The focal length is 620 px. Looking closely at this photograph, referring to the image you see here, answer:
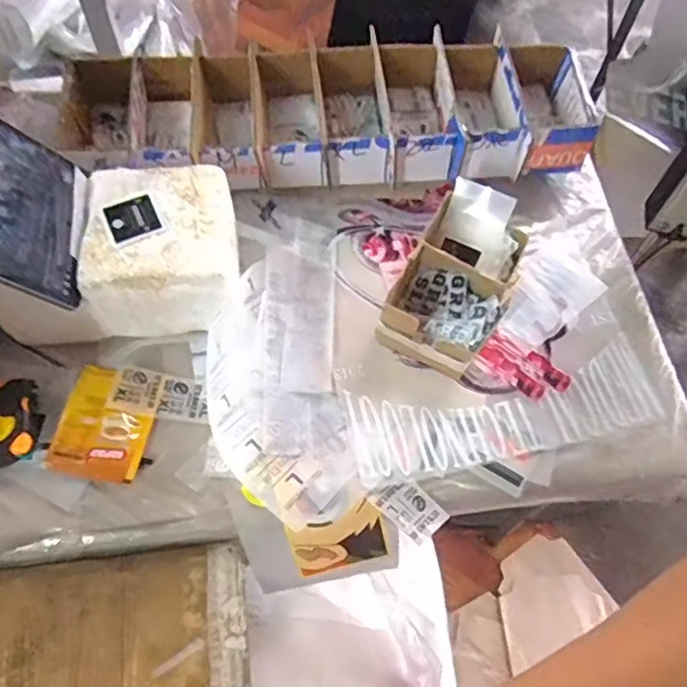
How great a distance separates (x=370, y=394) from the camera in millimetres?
648

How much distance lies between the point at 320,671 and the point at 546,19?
2.423 m

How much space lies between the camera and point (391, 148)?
0.713 metres

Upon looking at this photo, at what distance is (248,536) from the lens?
581mm

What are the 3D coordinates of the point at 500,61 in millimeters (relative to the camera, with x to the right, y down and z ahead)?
(202, -363, 802)

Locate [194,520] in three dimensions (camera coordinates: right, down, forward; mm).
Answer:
(-138, 164, 578)

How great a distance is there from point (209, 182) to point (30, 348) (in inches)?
10.14

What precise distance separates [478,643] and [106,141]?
110.3 cm

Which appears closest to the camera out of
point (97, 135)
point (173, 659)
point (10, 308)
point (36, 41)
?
point (173, 659)

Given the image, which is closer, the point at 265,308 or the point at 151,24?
the point at 265,308

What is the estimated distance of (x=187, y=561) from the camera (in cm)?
58.8

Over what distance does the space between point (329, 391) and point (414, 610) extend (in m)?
0.609

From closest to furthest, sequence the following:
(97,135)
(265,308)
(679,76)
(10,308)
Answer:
1. (10,308)
2. (265,308)
3. (97,135)
4. (679,76)

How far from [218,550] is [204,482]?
6.6cm

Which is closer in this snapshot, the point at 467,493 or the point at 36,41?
the point at 467,493

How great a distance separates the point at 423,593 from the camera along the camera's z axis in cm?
109.9

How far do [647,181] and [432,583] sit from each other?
0.860 m

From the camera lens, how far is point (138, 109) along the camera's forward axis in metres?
0.756

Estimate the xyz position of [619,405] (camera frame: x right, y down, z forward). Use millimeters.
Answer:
(289, 64, 653)

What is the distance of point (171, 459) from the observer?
0.604m

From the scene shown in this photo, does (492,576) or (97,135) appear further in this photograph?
(492,576)

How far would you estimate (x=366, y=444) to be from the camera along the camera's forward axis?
24.15 inches

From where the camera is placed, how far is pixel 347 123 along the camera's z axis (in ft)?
2.601
